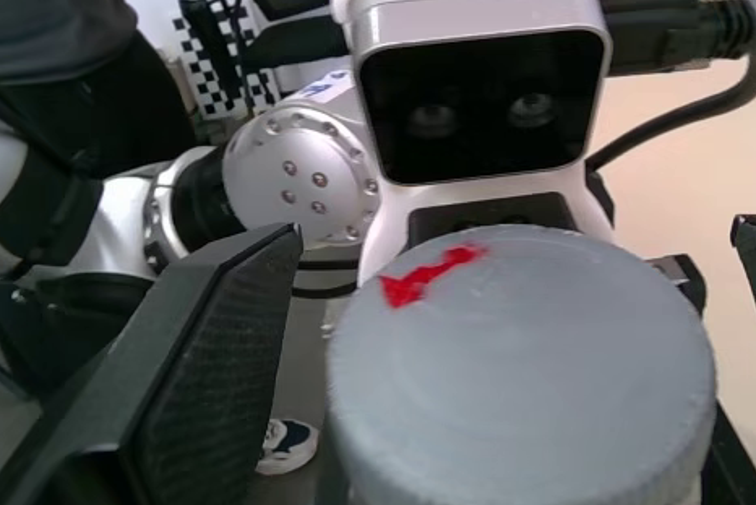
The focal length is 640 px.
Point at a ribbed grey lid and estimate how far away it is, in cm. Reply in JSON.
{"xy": [521, 413], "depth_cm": 6.1}
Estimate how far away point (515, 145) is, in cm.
11.8
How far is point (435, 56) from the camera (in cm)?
9.9
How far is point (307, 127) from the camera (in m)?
0.214
